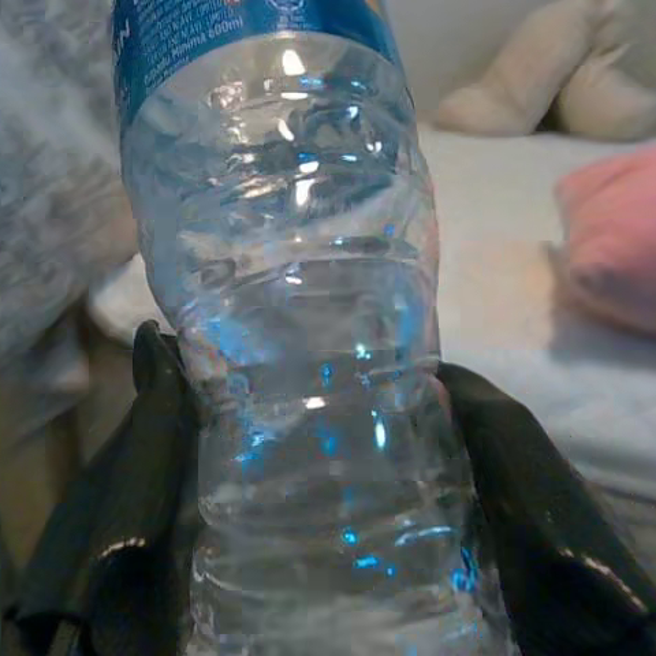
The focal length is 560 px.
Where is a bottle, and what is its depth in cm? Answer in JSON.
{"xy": [278, 181], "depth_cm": 8.0}
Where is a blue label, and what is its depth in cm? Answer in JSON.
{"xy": [159, 34], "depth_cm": 8.6}
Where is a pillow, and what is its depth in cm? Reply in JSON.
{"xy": [633, 205], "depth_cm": 43.0}
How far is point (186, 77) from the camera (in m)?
0.084
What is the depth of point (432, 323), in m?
0.084
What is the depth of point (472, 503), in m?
0.072
